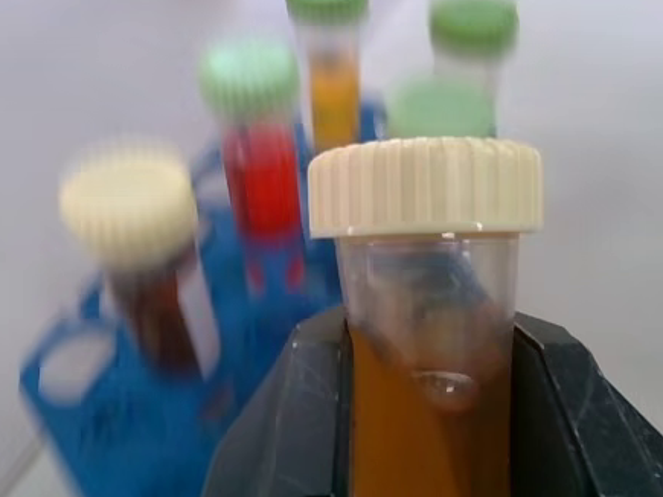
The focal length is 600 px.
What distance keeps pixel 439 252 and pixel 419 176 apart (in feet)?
0.03

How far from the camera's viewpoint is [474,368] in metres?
0.08

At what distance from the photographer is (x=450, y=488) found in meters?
0.08

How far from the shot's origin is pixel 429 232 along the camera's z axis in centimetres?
7.6

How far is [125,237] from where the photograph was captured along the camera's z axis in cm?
15.5

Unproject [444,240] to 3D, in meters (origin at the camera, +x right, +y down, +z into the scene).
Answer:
(0.014, -0.001, 0.076)

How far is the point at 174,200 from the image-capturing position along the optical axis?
0.521ft

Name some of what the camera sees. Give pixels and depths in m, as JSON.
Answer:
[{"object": "ribbed cream cap", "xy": [425, 185], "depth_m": 0.075}]

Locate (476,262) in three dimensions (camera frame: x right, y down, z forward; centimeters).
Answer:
(1.9, 0.2, 7.7)

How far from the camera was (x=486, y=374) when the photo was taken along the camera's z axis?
78 mm

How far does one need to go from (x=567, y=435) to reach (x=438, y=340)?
0.02 meters

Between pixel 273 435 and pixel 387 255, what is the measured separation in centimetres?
2.8

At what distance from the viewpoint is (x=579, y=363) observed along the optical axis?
0.242ft

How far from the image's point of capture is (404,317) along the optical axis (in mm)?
78
